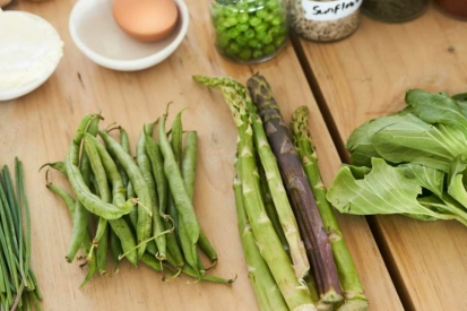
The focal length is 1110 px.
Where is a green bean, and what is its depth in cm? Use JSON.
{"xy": [180, 202], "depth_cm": 78.2}
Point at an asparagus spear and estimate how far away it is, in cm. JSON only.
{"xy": [297, 191], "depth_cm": 78.2}
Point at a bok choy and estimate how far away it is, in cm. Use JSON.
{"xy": [461, 172], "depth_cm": 74.5}
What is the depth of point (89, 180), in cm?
80.7
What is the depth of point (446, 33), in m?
0.922
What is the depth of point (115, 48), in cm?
91.8
